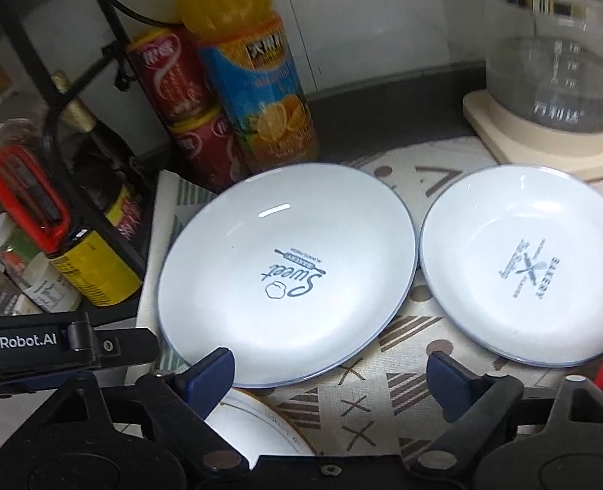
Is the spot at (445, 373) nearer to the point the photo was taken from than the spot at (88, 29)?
Yes
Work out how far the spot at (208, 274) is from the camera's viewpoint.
Relative to the camera, the spot at (208, 274) sits at a depth of 0.302 meters.
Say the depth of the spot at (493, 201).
From the lens, the spot at (493, 201) is about 0.263 meters away.
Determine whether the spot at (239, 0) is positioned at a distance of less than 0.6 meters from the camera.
Yes
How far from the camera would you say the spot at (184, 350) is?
The spot at (184, 350) lies at roughly 0.239 meters from the camera.
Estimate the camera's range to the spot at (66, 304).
The camera is separated from the spot at (66, 304) by 0.337 meters.
